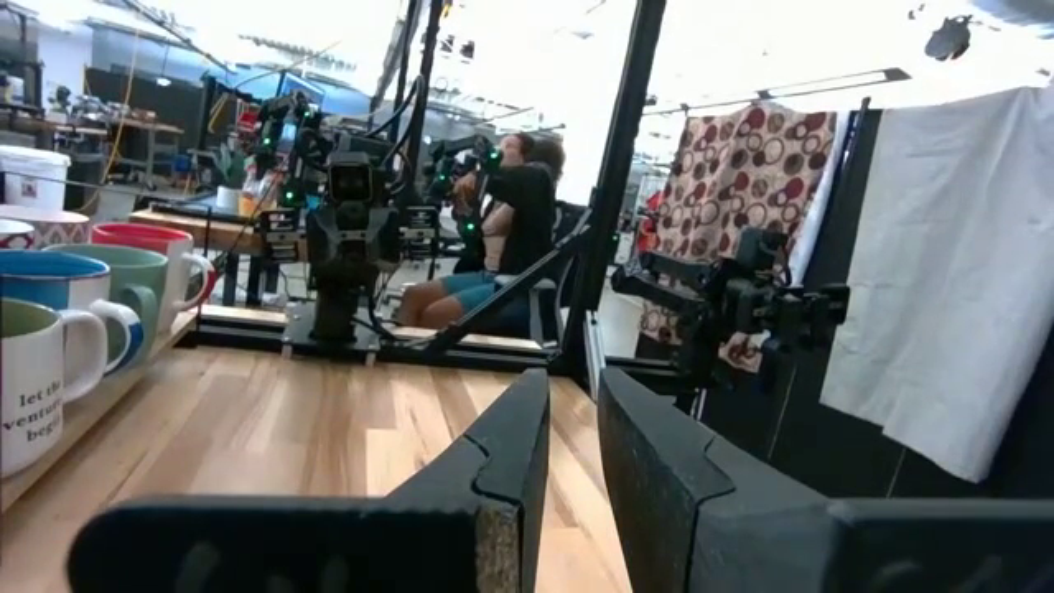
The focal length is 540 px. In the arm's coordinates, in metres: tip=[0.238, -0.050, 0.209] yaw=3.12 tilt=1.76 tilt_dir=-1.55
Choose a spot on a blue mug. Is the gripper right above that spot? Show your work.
Blue mug: pixel (53, 279)
Where the gripper would land: below the image
Gap right in the image ≈ -0.333 m
Gap up in the image ≈ 0.253 m
Image right, in the arm's axes = (cos(yaw), sin(yaw)) = (cos(3.12), sin(3.12)) = (-1.000, 0.022)
Image up, in the arm's axes = (-sin(yaw), cos(yaw)) = (-0.022, -1.000)
Move = gap right · image right + gap up · image up = -0.333 · (-1.000, 0.022) + 0.253 · (-0.022, -1.000) = (0.327, -0.260) m
New position = tip + move = (0.238, -0.050) + (0.327, -0.260) = (0.565, -0.310) m
Length of the move = √(0.327² + (-0.260)²) = 0.418 m
Lined up (within 0.02 m)? 0.418 ≥ 0.02, so no
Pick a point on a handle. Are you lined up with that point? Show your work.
Handle: pixel (78, 320)
Where the gripper would land: below the image
Gap right in the image ≈ -0.315 m
Gap up in the image ≈ 0.252 m
Image right, in the arm's axes = (cos(yaw), sin(yaw)) = (cos(3.12), sin(3.12)) = (-1.000, 0.022)
Image up, in the arm's axes = (-sin(yaw), cos(yaw)) = (-0.022, -1.000)
Move = gap right · image right + gap up · image up = -0.315 · (-1.000, 0.022) + 0.252 · (-0.022, -1.000) = (0.309, -0.259) m
New position = tip + move = (0.238, -0.050) + (0.309, -0.259) = (0.547, -0.309) m
Length of the move = √(0.309² + (-0.259)²) = 0.403 m
Lined up (within 0.02 m)? 0.403 ≥ 0.02, so no
